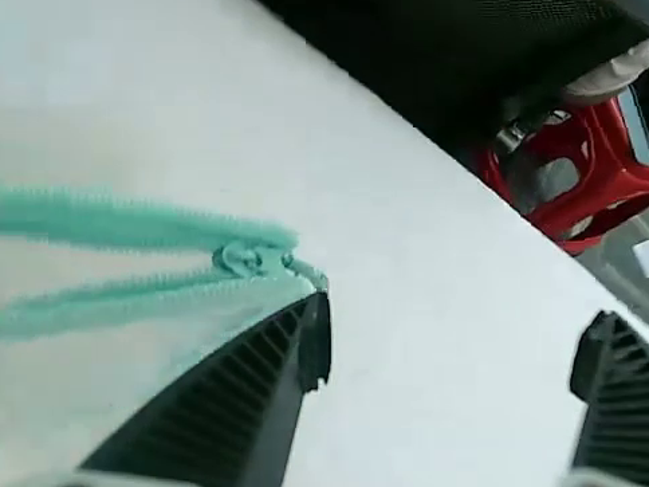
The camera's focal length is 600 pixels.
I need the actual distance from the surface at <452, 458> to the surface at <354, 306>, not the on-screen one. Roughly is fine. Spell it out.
Eleven centimetres.

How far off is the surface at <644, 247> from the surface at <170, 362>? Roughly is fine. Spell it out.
One hundred eighty centimetres.

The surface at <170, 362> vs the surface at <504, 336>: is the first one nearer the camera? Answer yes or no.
Yes.

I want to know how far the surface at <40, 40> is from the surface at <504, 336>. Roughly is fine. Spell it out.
Thirty-seven centimetres.

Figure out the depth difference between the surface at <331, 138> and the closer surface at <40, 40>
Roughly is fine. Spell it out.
Six centimetres.

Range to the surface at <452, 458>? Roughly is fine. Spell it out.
Thirty-nine centimetres.

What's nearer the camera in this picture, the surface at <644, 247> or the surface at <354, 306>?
The surface at <354, 306>.

